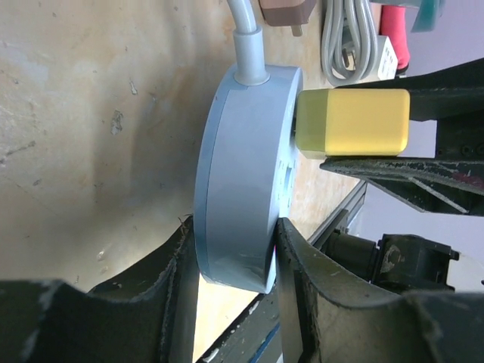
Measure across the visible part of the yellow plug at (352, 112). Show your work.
Actual size: about 2.8 cm
Edges: (352, 88), (352, 155)
Size in pixels = 155 - 88 = 67 px
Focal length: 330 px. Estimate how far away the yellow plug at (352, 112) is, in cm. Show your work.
Depth = focal length * actual size / size in pixels = 330 * 2.8 / 67 = 13.8 cm
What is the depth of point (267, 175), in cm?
11.2
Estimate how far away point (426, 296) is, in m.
0.03
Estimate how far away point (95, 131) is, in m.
0.12
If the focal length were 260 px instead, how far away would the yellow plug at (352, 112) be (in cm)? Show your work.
Depth = focal length * actual size / size in pixels = 260 * 2.8 / 67 = 10.9 cm
